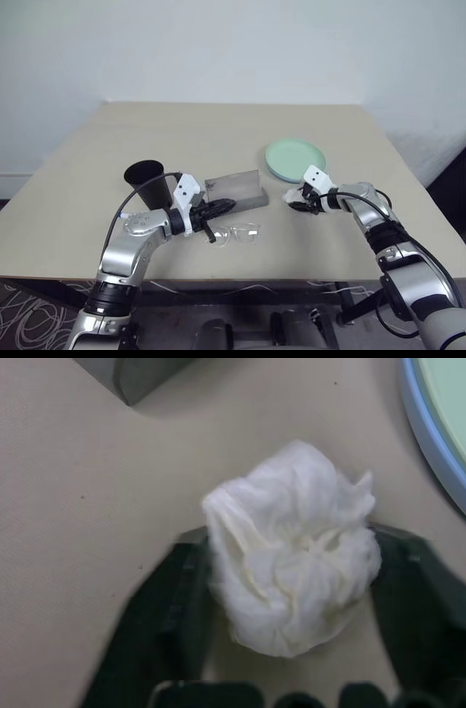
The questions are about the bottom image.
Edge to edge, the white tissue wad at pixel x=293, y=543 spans 4.1 centimeters.
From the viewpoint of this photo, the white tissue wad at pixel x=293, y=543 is 8.3 centimeters away.
